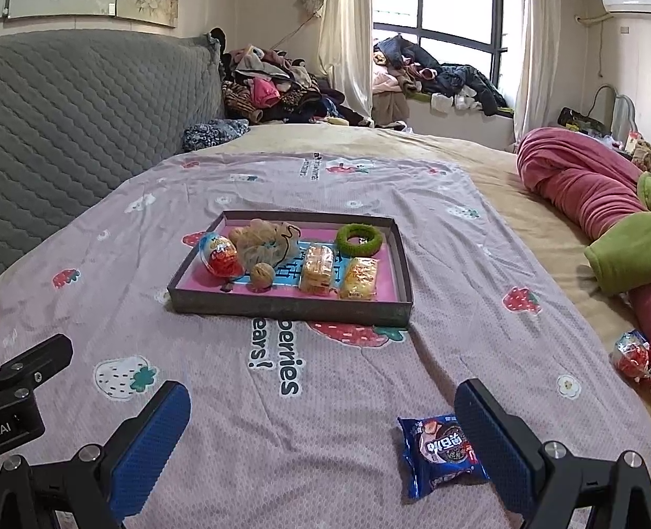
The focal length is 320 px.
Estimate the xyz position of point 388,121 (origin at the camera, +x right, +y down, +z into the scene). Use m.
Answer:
(0.542, -1.238, 2.550)

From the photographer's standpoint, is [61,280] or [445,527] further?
[61,280]

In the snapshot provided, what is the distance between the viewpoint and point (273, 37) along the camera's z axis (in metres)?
2.198

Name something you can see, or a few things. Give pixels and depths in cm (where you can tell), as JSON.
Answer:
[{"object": "walnut", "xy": [262, 274], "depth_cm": 40.6}, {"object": "blue cookie packet", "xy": [440, 453], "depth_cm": 20.1}, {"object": "egg-shaped toy", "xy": [219, 253], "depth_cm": 41.2}, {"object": "beige mesh pouf", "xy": [264, 240]}, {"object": "green ring", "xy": [358, 240]}, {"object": "dark tray", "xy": [286, 308], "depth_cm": 36.9}]

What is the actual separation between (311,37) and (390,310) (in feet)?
8.763

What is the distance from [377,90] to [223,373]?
2.651m

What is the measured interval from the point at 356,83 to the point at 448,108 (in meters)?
0.875

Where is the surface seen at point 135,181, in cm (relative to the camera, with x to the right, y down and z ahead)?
(-52.0, -23.9, 75.8)

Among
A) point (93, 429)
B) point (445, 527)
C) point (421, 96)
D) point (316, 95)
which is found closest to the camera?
point (445, 527)

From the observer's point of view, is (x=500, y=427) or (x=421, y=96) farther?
(x=421, y=96)

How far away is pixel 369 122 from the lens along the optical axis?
2201mm

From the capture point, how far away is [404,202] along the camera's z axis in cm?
64.4

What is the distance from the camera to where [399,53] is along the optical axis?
2.481 metres

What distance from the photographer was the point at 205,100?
140.1cm

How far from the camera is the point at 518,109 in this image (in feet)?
7.522

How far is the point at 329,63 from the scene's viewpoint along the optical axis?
2.244 m

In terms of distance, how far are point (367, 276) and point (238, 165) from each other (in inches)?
24.97

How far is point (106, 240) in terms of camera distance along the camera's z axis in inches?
20.38
